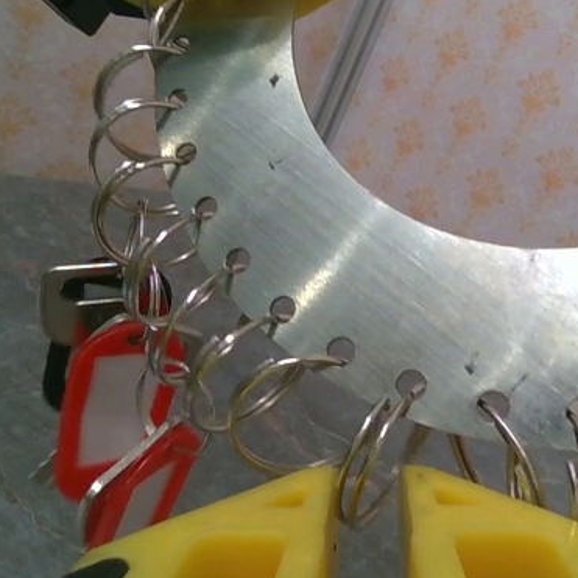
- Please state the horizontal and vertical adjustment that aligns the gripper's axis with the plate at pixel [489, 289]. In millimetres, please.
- 16 millimetres right, 33 millimetres up
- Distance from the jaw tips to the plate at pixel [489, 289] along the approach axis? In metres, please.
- 0.006 metres
